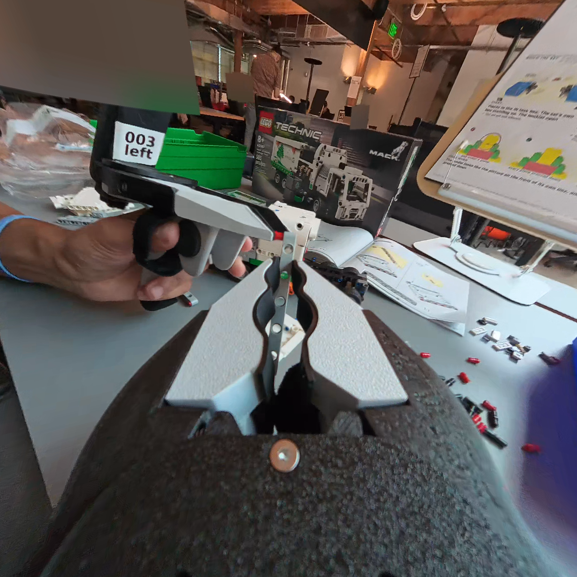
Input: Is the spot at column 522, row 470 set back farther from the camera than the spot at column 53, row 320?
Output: no
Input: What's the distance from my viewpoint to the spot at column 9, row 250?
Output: approx. 21.1 centimeters
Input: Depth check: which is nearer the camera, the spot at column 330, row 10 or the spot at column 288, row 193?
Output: the spot at column 288, row 193
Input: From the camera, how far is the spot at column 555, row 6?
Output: approx. 415.1 centimeters
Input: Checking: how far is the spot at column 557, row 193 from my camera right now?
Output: approx. 34.8 centimeters
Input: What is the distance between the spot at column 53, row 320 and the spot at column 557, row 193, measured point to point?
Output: approx. 64.1 centimeters
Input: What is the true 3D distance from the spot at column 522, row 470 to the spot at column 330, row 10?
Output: approx. 686.4 centimeters
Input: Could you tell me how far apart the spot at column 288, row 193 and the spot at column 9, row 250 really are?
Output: approx. 49.1 centimeters
